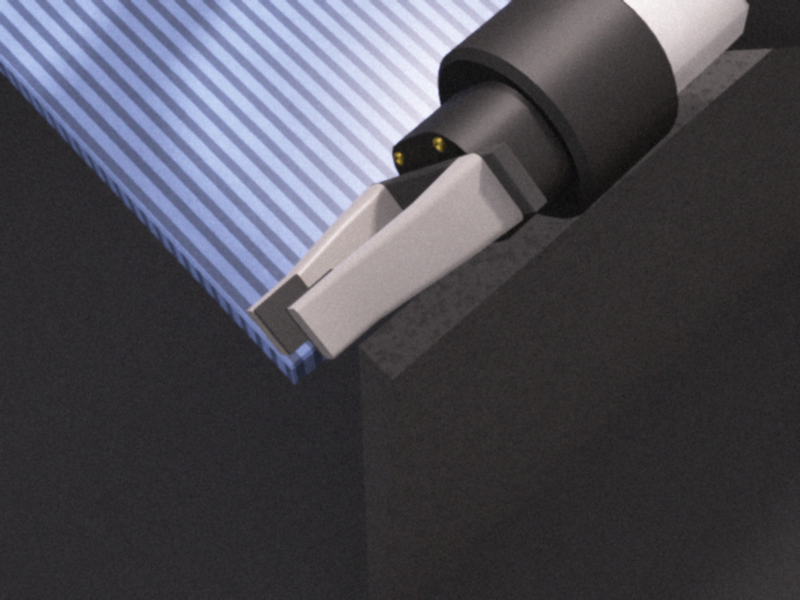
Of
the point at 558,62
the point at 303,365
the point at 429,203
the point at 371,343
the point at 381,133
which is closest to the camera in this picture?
the point at 429,203

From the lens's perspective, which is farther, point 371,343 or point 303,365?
point 303,365

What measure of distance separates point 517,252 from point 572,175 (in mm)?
107

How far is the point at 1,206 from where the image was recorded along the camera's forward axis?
1.400 metres

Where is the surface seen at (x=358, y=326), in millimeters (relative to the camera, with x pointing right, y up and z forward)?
(-13, -8, 350)

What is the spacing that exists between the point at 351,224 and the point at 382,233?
0.067m

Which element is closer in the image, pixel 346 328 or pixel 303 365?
pixel 346 328

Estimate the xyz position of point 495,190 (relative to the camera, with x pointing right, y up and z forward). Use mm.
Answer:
(29, 33, 349)

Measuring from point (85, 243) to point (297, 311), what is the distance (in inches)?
43.17

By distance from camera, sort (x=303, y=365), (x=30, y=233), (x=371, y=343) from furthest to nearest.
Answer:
1. (x=30, y=233)
2. (x=303, y=365)
3. (x=371, y=343)

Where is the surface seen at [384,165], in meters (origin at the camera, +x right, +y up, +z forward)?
(-0.010, 0.085, 0.731)

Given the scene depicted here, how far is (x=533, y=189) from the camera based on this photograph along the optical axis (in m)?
0.346

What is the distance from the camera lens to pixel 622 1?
38.6cm

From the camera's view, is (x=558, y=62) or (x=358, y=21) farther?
(x=358, y=21)

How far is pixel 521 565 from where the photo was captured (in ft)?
4.073

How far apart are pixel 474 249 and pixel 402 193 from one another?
2.76 inches

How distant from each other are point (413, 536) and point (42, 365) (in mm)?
648

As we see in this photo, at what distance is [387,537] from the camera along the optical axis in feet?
2.463

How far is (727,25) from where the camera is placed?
0.412 m

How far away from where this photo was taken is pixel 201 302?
1.355 metres

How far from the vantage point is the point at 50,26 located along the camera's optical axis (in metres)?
0.768

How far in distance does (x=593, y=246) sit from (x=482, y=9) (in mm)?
278

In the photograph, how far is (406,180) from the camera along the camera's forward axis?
40.1 cm
